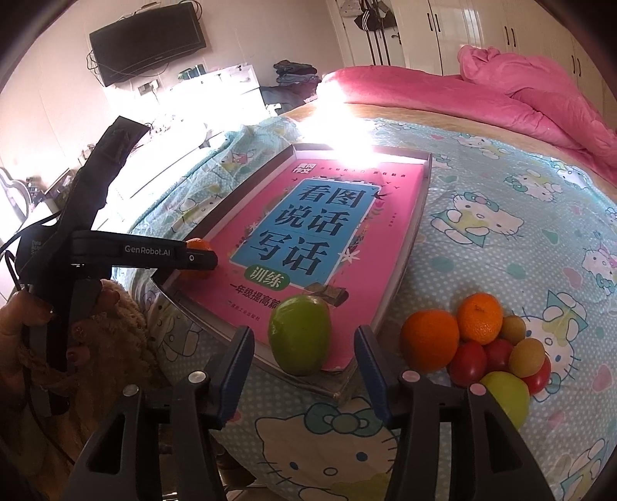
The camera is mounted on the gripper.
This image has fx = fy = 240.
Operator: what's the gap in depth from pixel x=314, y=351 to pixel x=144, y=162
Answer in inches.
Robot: 30.4 inches.
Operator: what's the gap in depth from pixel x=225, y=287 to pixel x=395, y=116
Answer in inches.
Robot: 9.8 inches.
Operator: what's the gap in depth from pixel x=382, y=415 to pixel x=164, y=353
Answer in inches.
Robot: 5.4 inches.
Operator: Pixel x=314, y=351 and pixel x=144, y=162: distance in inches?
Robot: 49.9 inches.
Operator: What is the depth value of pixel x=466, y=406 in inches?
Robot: 2.3 inches.
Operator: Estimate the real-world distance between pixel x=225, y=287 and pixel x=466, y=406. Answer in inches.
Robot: 8.2 inches.
